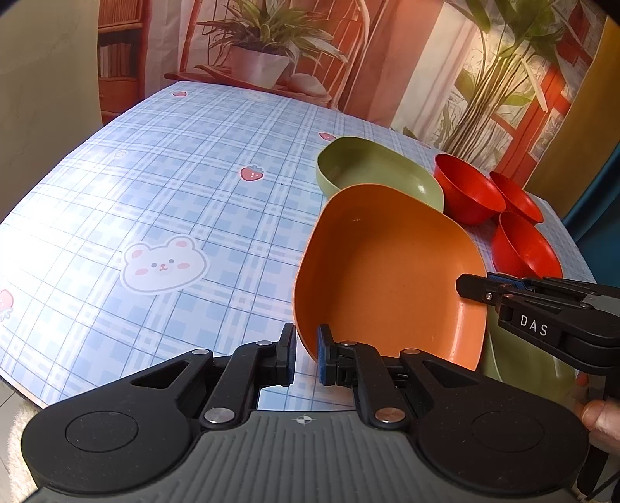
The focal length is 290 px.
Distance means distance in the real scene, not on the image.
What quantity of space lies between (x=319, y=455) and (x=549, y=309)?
0.485 feet

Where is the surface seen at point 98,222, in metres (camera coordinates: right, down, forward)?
(-0.192, -0.034, 0.217)

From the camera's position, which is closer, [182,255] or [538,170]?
[182,255]

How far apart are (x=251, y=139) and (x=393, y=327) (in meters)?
0.294

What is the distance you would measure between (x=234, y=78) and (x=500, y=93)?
0.641 metres

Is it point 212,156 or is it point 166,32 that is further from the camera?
point 166,32

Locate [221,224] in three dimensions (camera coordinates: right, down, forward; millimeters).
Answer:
(-75, -32, 249)

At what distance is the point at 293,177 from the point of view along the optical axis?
319 mm

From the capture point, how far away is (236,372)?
0.257 ft

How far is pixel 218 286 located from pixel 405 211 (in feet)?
0.508

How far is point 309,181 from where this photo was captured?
0.321m

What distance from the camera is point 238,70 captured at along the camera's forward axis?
1.885 feet

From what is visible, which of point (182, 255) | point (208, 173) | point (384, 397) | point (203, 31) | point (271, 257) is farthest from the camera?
point (203, 31)

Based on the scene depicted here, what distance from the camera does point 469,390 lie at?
0.206 ft

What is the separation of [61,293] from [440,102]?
0.742 m

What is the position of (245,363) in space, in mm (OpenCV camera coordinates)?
(-18, 32, 85)

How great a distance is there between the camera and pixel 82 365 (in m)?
0.141

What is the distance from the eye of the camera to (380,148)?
359 millimetres

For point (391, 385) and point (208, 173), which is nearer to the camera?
point (391, 385)

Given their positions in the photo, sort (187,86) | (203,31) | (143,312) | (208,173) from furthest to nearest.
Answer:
(203,31) > (187,86) > (208,173) > (143,312)

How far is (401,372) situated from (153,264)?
7.73 inches

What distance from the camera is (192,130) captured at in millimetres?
341

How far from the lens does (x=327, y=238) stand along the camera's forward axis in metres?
0.196
